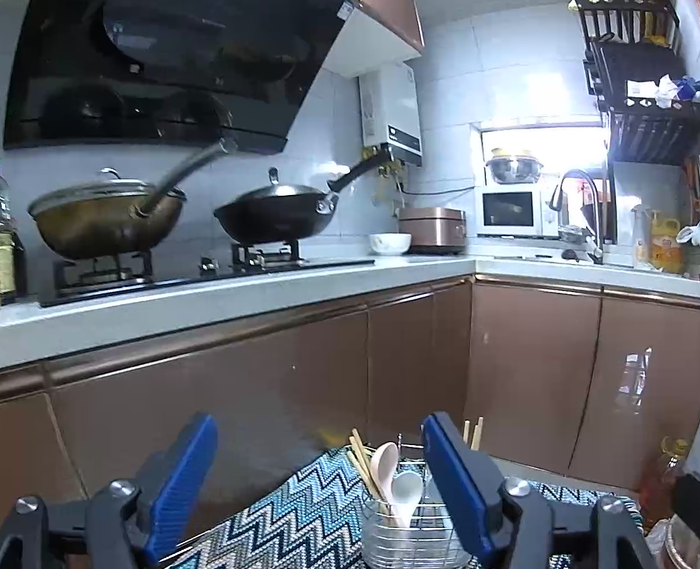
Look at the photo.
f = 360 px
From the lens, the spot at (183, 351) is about 15.9 inches away.
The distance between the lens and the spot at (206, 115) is 34.7 inches.
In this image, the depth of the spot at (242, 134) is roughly 39.9 inches.
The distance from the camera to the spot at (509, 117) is 58.7 inches.
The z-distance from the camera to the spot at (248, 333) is 19.0 inches.
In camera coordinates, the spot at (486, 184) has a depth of 63.9 inches.
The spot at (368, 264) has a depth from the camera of 31.5 inches.
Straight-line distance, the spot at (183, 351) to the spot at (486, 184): 63.6 inches.
